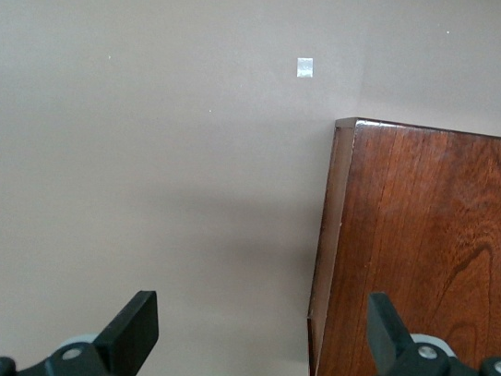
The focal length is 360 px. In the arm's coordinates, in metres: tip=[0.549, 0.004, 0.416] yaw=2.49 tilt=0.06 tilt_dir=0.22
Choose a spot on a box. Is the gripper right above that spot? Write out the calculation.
Box: at (448, 245)
Spot straight below the gripper: (289, 169)
Gap right in the picture ≈ 0.173 m
Gap up in the picture ≈ -0.054 m
Picture right, in the arm's axes = (cos(yaw), sin(yaw)) = (cos(2.49), sin(2.49)) = (-0.795, 0.606)
Picture up, in the arm's axes = (-sin(yaw), cos(yaw)) = (-0.606, -0.795)
Move = gap right · picture right + gap up · picture up = 0.173 · (-0.795, 0.606) + (-0.054) · (-0.606, -0.795) = (-0.105, 0.148) m
Target = tip + move = (0.549, 0.004) + (-0.105, 0.148) = (0.444, 0.152) m
Distance to move = √((-0.105)² + 0.148²) = 0.181 m
Lined up (within 0.02 m)? 0.181 ≥ 0.02, so no
